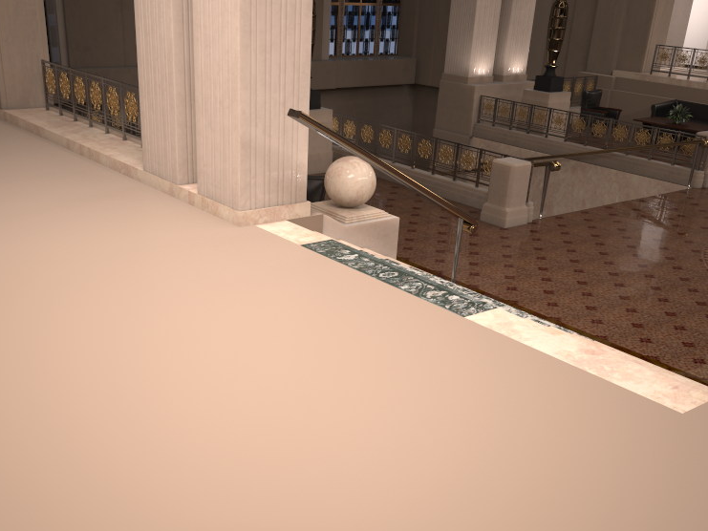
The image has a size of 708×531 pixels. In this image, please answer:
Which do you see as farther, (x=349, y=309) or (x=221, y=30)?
(x=221, y=30)

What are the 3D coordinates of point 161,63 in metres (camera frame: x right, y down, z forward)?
(-1.70, -1.76, 7.76)

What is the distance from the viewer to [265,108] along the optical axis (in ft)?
23.2

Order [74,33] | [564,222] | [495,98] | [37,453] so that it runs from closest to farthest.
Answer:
1. [37,453]
2. [564,222]
3. [495,98]
4. [74,33]

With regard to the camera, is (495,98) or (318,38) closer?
(495,98)

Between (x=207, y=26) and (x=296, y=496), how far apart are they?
4.72 metres

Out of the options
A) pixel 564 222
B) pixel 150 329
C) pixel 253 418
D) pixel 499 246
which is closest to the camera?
pixel 253 418

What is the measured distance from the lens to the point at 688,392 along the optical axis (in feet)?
15.1

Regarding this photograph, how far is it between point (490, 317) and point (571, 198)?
36.5ft

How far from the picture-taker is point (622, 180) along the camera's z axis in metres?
15.2

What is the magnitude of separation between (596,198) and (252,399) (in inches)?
494

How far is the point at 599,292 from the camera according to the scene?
29.8 feet

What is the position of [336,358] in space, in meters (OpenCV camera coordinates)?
(-0.10, 0.53, 4.77)

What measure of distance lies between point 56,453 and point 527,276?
6.70 metres

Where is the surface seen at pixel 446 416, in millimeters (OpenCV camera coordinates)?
(466, 754, 4173)

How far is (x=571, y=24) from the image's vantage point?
70.5 ft

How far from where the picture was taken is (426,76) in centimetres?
2541

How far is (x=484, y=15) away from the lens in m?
17.5

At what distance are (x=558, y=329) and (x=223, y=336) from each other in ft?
8.23

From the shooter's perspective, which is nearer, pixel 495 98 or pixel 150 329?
pixel 150 329

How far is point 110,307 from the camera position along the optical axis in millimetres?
5305

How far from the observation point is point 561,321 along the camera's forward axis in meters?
8.21

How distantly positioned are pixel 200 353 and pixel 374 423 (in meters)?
1.20
